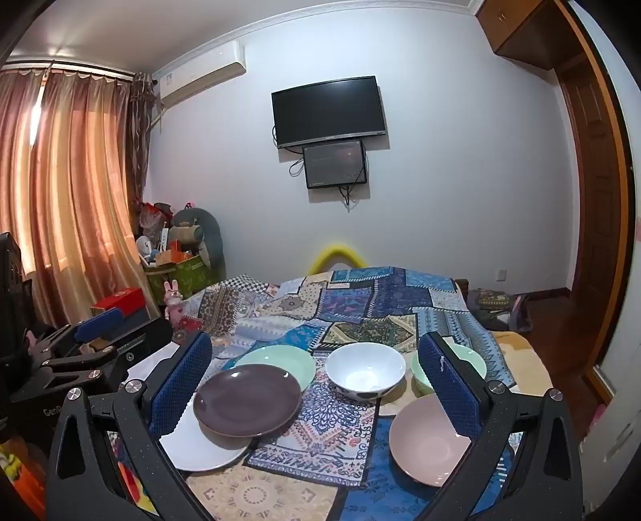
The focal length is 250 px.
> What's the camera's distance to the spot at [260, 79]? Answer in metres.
around 1.451 m
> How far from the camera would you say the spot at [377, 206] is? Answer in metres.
around 1.564 m
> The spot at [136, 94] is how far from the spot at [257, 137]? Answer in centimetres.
around 137.8 cm
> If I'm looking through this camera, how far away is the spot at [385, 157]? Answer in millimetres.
around 1455 mm
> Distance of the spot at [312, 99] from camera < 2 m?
yes
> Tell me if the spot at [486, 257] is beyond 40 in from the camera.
yes
